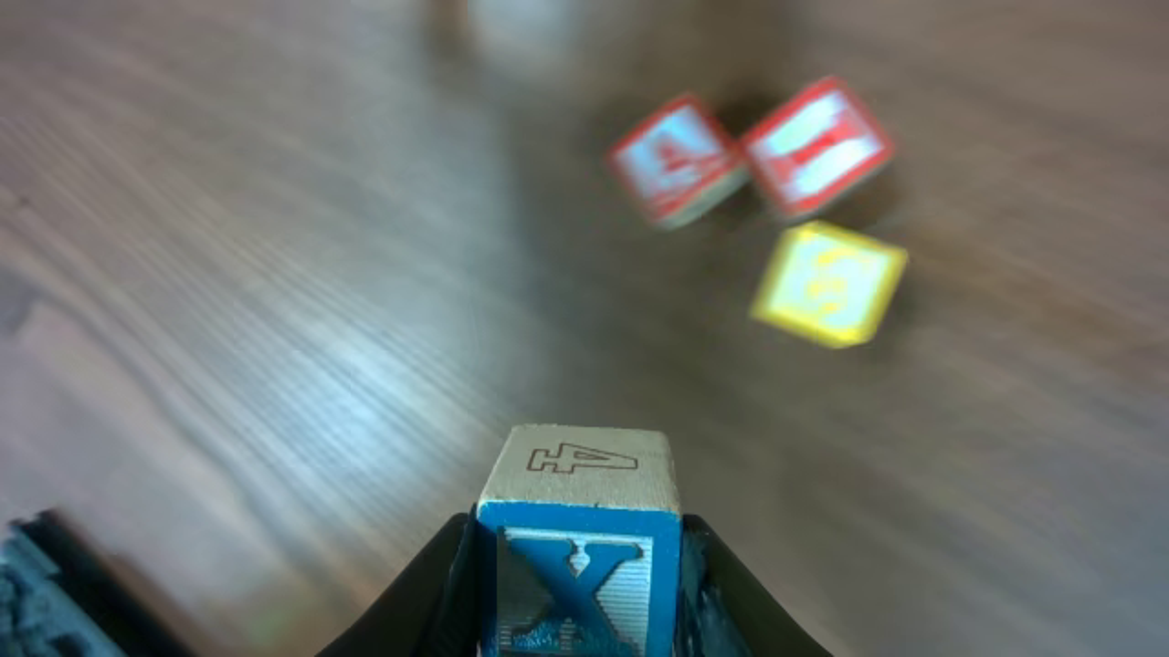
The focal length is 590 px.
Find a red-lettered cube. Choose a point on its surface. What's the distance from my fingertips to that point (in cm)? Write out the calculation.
Where the fingertips would meet: pixel (577, 544), depth ≈ 9.5 cm
Red-lettered cube: pixel (817, 146), depth ≈ 17.3 cm
Ahead = object depth − fingertip depth = 17.3 − 9.5 = 7.8 cm
Right of the fingertips ≈ 7.0 cm
Down from the fingertips ≈ -8.8 cm
Distance = √(ahead² + right² + down²) = √(7.8² + 7.0² + (-8.8)²) = 13.7 cm
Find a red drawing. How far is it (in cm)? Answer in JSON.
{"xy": [574, 457], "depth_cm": 10.4}
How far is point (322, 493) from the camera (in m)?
0.29
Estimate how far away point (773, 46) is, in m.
0.20
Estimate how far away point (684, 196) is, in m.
0.19
